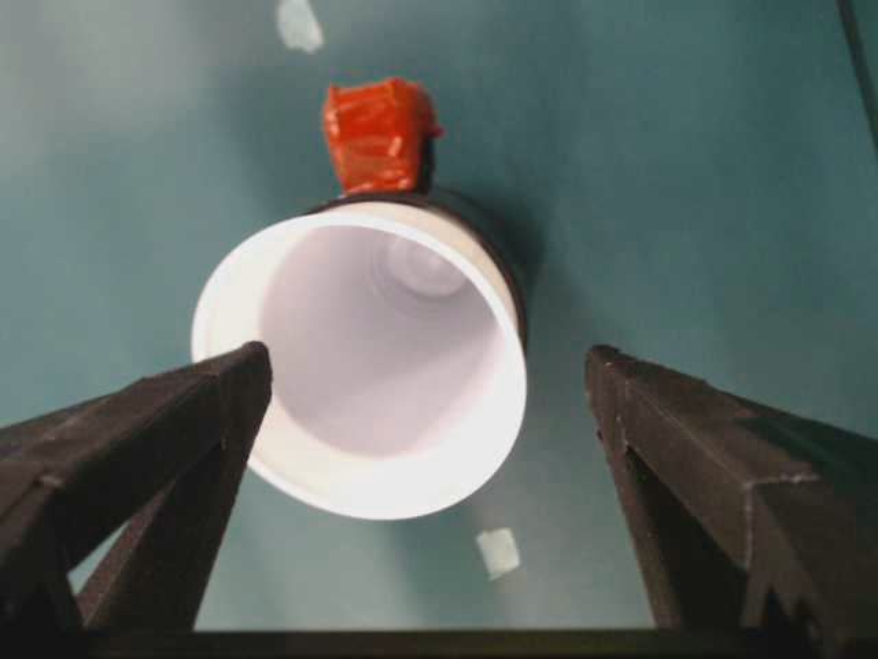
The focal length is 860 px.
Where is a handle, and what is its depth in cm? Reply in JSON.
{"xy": [377, 135], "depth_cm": 21.2}
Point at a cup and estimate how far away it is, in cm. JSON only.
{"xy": [372, 372], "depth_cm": 25.2}
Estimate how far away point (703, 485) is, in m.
0.079
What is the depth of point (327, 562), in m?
0.310
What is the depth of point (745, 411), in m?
0.087
